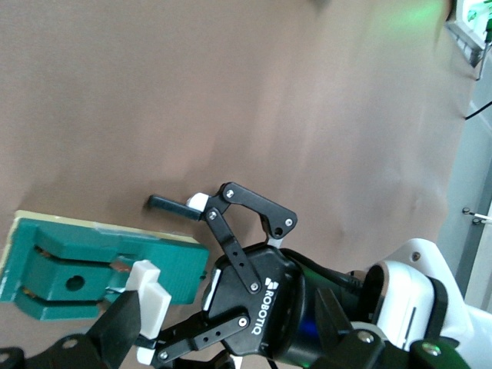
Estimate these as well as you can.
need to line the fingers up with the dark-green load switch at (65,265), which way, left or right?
left
